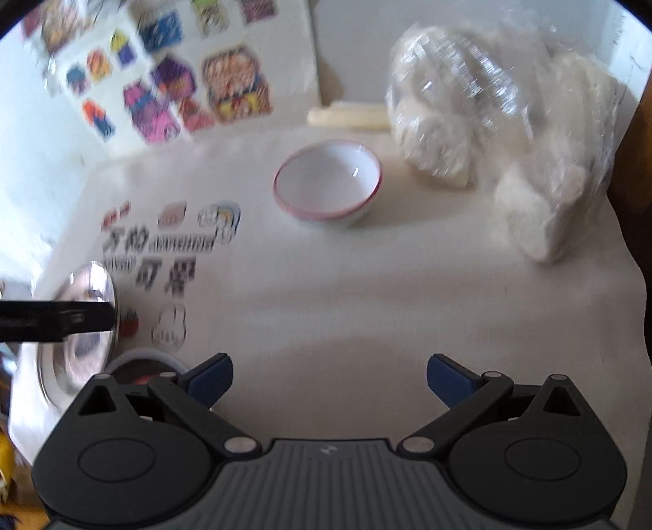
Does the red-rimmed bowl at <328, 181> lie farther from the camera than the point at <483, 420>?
Yes

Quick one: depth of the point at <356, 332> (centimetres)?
21.3 cm

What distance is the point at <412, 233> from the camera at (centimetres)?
24.4 cm

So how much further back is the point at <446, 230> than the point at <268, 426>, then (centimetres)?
5.0 cm

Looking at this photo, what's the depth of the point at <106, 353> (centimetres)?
20.5 cm

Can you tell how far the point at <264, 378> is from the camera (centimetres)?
20.7 cm

